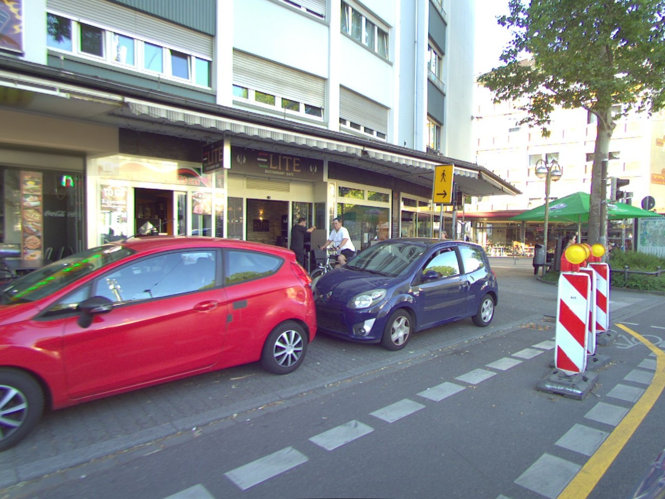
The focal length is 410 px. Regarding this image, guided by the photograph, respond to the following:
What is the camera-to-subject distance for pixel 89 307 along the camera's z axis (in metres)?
3.20

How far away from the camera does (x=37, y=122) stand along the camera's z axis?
7796mm

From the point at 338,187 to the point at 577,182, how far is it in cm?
2665

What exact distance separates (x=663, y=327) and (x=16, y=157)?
1175 centimetres

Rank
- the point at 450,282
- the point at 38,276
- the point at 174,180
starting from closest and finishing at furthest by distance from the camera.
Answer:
1. the point at 38,276
2. the point at 450,282
3. the point at 174,180

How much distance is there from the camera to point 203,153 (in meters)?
9.53

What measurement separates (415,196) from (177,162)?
33.4 ft

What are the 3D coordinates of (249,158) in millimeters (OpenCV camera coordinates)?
(-2096, -2230, 10536)

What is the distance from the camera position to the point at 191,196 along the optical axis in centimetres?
963

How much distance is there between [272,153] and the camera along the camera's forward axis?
10.9 meters

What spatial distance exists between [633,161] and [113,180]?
34.3 m

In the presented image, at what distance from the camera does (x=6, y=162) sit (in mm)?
7766

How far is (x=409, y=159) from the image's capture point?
1123cm

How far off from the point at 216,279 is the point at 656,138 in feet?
119

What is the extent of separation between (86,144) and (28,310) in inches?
245

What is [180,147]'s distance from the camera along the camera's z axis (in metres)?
9.45

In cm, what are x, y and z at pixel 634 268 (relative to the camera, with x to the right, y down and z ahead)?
(912, 53, 1216)

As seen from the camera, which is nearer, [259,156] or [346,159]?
[259,156]

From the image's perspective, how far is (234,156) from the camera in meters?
10.3

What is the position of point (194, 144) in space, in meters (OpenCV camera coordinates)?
(-3.20, -2.34, 9.66)

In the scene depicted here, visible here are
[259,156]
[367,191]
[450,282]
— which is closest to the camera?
[450,282]

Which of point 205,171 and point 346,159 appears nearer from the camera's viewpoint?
point 205,171
